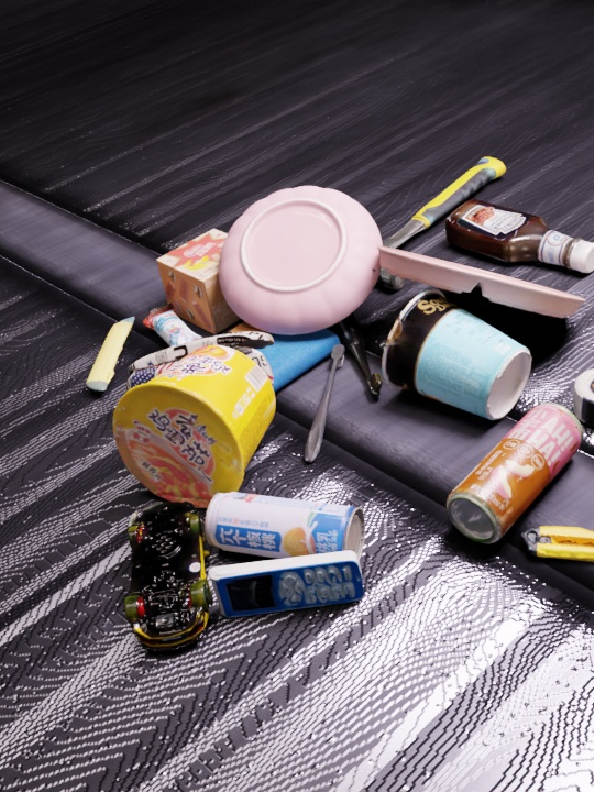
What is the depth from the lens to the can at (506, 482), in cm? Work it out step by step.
Opposite edges: (573, 413), (460, 533)
True size parallel to the image plane ≈ 14.7 cm
Apparent size = √((573 - 460)² + (533 - 413)²) = 165 px
Focal length ≈ 1010 px
Depth = focal length × true size / apparent size = 1010 × 14.7 / 165 = 90.0 cm
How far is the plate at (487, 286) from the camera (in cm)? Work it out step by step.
Opposite edges: (378, 258), (578, 309)
True size parallel to the image plane ≈ 22.2 cm
Apparent size = √((578 - 378)² + (309 - 258)²) = 206 px
Depth = focal length × true size / apparent size = 1010 × 22.2 / 206 = 108.8 cm
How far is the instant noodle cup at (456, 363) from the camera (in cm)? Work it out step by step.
Opposite edges: (391, 327), (522, 393)
True size parallel to the image plane ≈ 14.7 cm
Apparent size = √((522 - 391)² + (393 - 327)²) = 147 px
Depth = focal length × true size / apparent size = 1010 × 14.7 / 147 = 101.0 cm
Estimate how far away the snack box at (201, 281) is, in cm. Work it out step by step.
Opposite edges: (200, 234), (213, 334)
True size parallel to the image plane ≈ 12.2 cm
Apparent size = √((213 - 200)² + (334 - 234)²) = 101 px
Depth = focal length × true size / apparent size = 1010 × 12.2 / 101 = 122.0 cm
